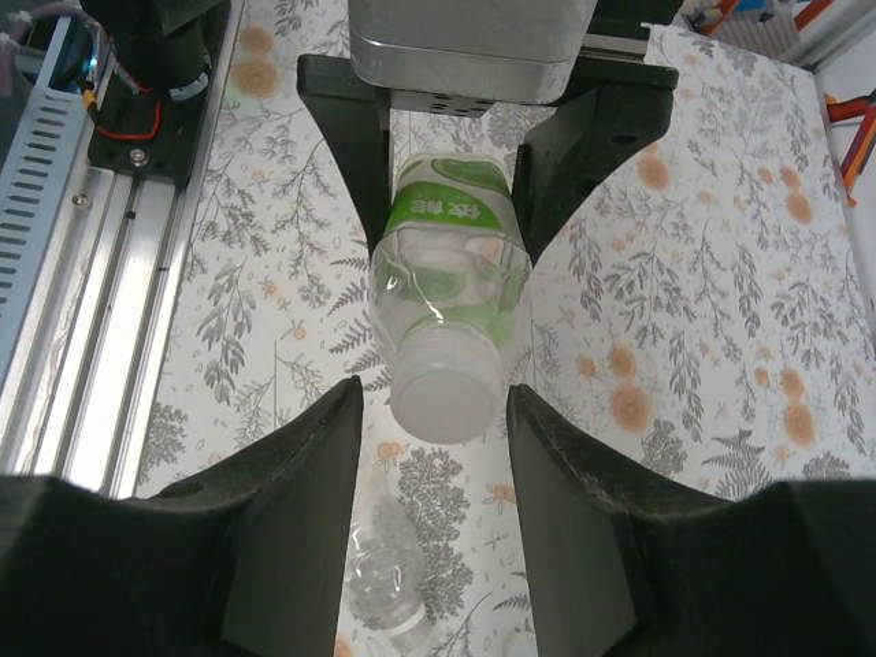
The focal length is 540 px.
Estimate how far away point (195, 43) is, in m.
0.394
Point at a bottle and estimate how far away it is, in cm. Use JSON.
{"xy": [452, 266], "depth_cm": 18.0}
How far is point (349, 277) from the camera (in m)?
0.434
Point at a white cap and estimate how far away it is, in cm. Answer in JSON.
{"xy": [445, 400], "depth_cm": 15.5}
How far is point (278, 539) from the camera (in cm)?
7.4
